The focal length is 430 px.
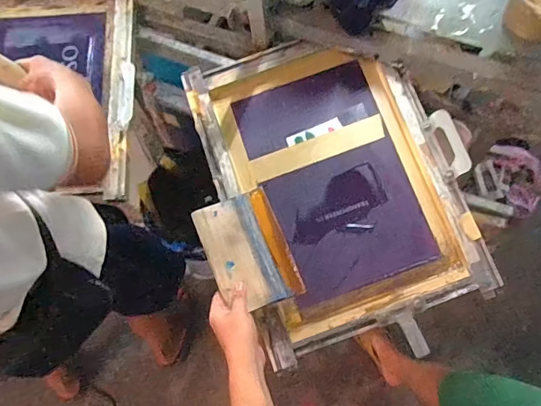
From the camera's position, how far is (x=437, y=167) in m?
0.732

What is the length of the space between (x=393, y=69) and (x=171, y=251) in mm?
781

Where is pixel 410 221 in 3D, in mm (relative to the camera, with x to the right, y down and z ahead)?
(248, 33, 744)

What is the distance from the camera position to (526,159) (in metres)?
1.184

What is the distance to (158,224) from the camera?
1202mm

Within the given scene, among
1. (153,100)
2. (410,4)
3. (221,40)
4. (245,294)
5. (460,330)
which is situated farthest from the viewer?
(460,330)

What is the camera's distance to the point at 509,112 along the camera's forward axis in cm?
76.3

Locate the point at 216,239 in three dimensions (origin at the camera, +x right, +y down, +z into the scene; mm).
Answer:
(-83, 57, 681)

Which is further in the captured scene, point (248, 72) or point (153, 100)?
point (153, 100)

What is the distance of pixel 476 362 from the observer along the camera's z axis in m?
1.238

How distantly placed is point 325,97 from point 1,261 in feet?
1.920

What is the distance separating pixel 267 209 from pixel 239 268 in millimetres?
111

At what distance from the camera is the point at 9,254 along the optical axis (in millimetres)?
490

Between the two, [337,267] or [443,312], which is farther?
[443,312]

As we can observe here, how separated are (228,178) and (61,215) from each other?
0.268 m

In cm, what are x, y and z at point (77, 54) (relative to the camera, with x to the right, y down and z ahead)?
(-36.5, -28.1, 87.8)

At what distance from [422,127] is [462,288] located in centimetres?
28.7

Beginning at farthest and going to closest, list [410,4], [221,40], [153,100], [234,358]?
[153,100], [221,40], [410,4], [234,358]

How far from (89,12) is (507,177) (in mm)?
1063

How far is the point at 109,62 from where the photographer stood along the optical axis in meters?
0.865

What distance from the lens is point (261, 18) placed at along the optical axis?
765 mm

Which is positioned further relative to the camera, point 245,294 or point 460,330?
point 460,330

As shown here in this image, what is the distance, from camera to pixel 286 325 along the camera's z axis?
2.308 ft
